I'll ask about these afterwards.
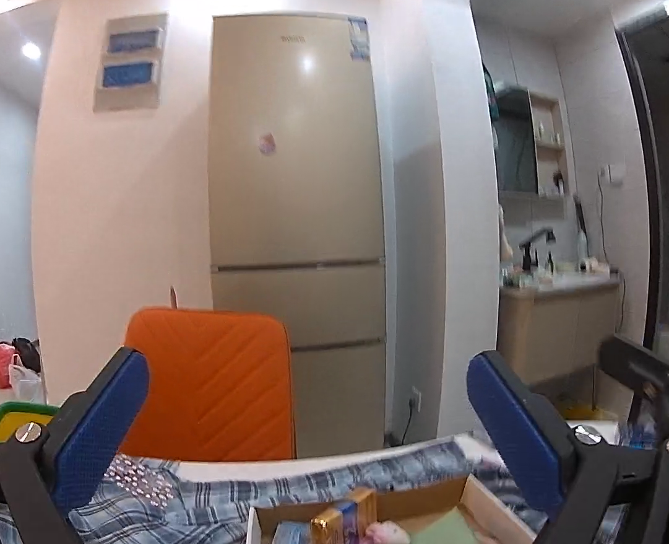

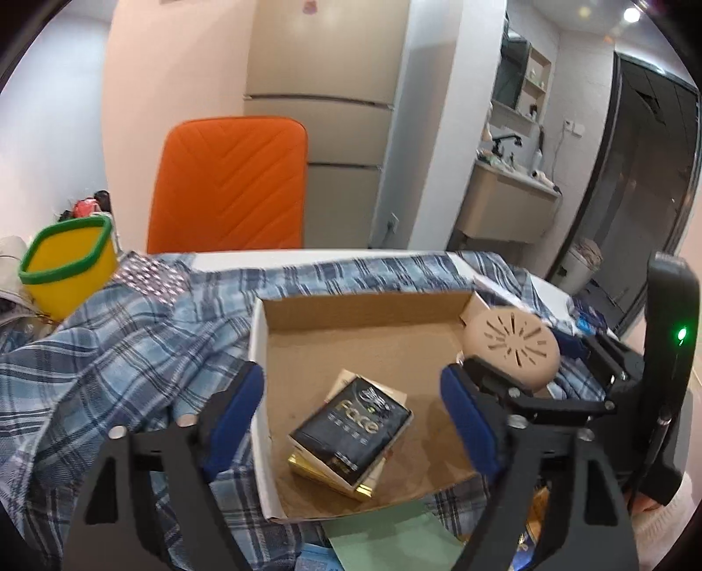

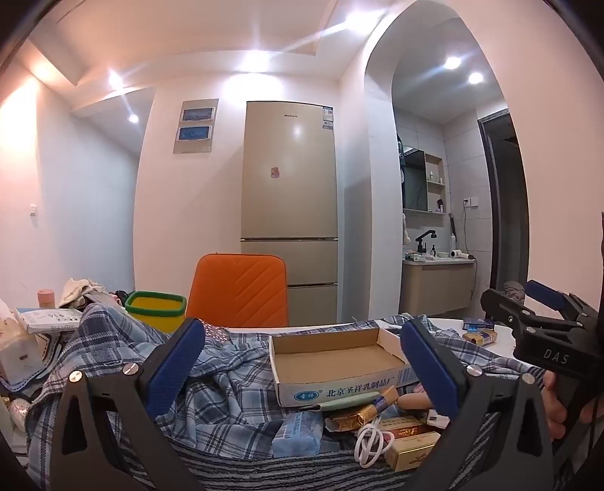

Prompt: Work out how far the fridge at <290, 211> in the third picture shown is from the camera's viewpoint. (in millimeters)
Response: ~1203 millimeters

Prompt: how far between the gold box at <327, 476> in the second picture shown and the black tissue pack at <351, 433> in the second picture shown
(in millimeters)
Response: ~34 millimeters

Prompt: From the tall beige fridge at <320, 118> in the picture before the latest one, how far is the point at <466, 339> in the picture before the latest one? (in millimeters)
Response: ~873 millimeters

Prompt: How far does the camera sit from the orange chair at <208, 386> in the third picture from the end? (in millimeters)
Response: ~647 millimeters

